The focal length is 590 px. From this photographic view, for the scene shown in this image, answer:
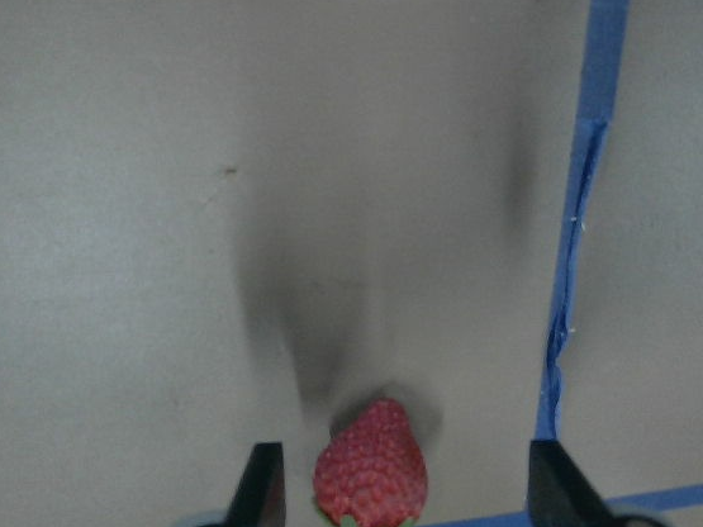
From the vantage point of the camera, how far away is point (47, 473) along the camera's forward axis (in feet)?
0.557

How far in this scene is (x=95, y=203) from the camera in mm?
141

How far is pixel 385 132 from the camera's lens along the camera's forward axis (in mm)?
144

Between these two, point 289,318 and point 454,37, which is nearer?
point 454,37

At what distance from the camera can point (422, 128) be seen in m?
0.145

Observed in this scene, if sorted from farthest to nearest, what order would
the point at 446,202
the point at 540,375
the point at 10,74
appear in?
the point at 540,375
the point at 446,202
the point at 10,74

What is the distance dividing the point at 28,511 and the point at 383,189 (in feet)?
0.459

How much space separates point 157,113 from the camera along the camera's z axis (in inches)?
5.30

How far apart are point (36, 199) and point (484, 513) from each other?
169 millimetres

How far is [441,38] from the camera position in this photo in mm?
137

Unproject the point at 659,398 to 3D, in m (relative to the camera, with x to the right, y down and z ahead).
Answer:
(0.102, 0.045, 0.193)

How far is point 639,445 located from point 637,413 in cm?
1.4

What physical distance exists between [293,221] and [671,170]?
10.4 centimetres

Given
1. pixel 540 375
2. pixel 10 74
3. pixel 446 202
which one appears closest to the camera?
pixel 10 74

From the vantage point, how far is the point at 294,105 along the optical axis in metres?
0.138

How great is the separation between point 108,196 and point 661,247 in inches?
5.94

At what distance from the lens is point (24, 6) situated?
122 millimetres

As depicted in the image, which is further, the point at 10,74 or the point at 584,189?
the point at 584,189

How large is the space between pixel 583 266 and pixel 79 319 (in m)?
0.138

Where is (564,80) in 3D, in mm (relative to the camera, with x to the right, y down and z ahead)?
(53, -45, 145)

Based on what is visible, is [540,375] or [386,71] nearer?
[386,71]

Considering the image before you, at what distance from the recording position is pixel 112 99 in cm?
13.2

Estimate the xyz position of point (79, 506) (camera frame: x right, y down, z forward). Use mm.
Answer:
(-81, 72, 176)
